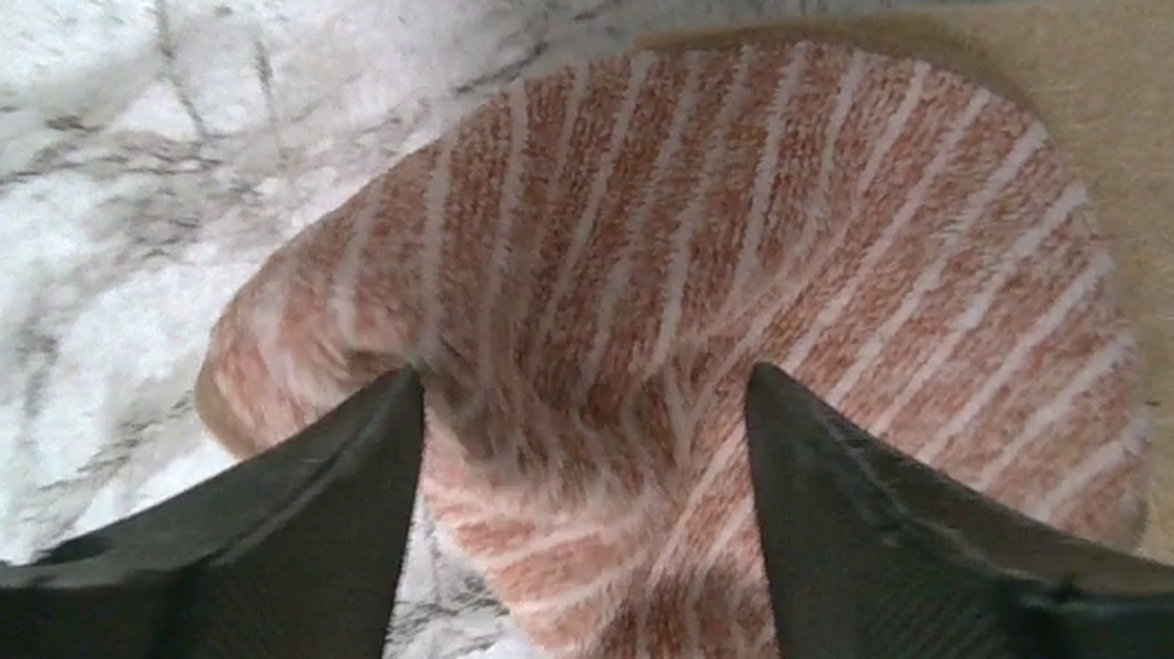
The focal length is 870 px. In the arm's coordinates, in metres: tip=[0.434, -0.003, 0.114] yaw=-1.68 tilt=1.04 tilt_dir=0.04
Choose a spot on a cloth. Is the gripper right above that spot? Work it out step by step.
Cloth: at (644, 225)
Where the gripper would land: (600, 395)
Gap right in the image ≈ 0.007 m
Gap up in the image ≈ 0.037 m
Image right, in the arm's axes = (cos(yaw), sin(yaw)) = (cos(-1.68), sin(-1.68)) = (-0.109, -0.994)
Image up, in the arm's axes = (-sin(yaw), cos(yaw)) = (0.994, -0.109)
Move = gap right * image right + gap up * image up = 0.007 * (-0.109, -0.994) + 0.037 * (0.994, -0.109) = (0.036, -0.011) m
Goal = tip + move = (0.434, -0.003) + (0.036, -0.011) = (0.470, -0.014) m
Length of the move = sqrt(0.036^2 + (-0.011)^2) = 0.038 m
Lined up (within 0.02 m)? 0.038 >= 0.02, so no
